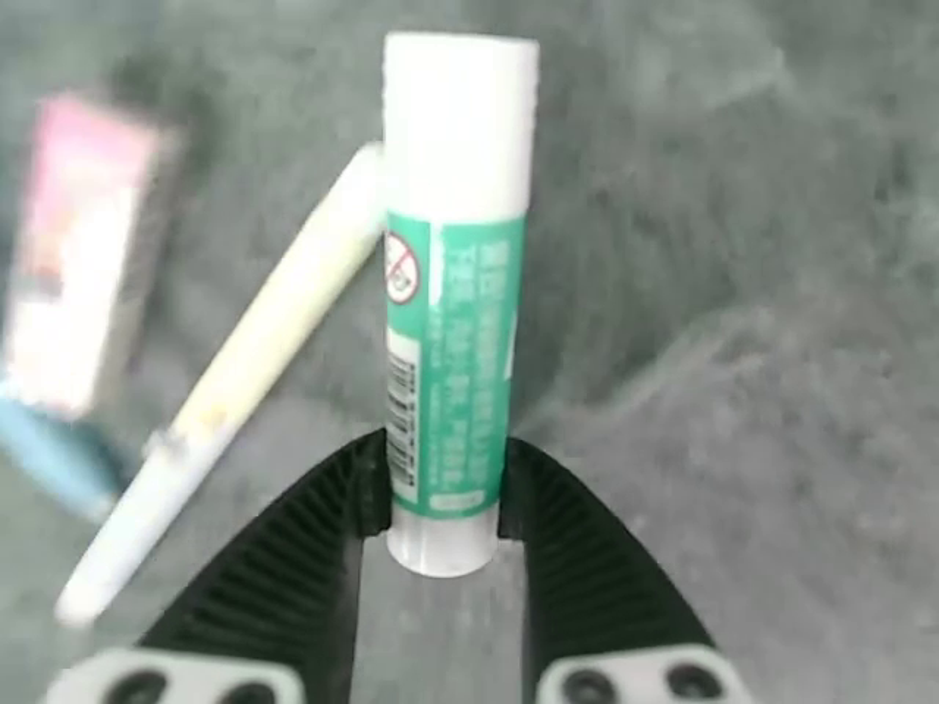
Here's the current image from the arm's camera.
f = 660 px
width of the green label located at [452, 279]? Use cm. 2.0 cm
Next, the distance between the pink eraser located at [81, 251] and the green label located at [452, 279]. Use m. 0.068 m
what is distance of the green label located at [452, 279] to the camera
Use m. 0.095 m
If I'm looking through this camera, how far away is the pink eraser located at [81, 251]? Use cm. 11.4 cm
